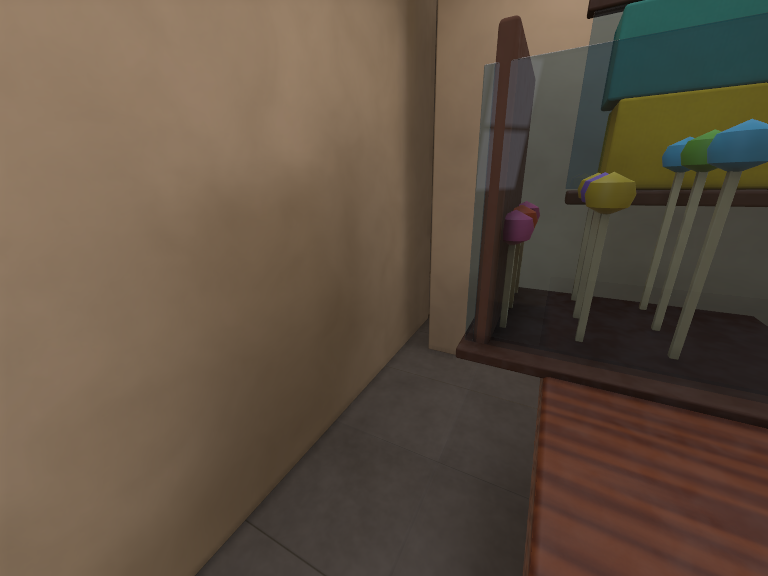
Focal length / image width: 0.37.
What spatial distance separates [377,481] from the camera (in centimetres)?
137.5

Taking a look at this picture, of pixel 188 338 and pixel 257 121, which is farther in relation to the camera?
pixel 257 121

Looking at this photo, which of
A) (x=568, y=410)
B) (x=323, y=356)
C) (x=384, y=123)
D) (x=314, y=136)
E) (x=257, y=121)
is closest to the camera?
(x=568, y=410)

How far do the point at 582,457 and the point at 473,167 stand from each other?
1.720 metres

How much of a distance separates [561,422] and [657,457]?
0.436 ft

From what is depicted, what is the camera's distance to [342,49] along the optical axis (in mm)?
1362

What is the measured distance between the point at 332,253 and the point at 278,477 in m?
1.045

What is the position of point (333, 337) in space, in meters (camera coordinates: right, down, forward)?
(-0.263, 0.258, 1.604)

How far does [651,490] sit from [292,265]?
1190 mm

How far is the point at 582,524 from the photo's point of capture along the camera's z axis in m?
0.394

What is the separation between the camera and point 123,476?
2.705ft

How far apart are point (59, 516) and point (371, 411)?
50.61 inches

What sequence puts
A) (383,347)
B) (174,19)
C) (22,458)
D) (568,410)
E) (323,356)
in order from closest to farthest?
(568,410) → (22,458) → (174,19) → (323,356) → (383,347)

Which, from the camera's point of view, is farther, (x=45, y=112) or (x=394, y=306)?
(x=394, y=306)

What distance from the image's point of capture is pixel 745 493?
426 millimetres

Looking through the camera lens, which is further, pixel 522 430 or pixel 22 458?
pixel 522 430

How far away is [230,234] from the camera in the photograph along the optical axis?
100.5 centimetres

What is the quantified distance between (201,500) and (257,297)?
709 millimetres

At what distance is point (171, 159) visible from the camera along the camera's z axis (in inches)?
32.38

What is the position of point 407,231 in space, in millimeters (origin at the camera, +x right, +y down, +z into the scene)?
(172, -414, 2255)

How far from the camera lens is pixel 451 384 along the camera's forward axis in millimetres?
2005

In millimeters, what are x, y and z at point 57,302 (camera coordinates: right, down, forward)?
(-706, 31, 665)

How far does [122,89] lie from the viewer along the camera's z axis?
2.339ft
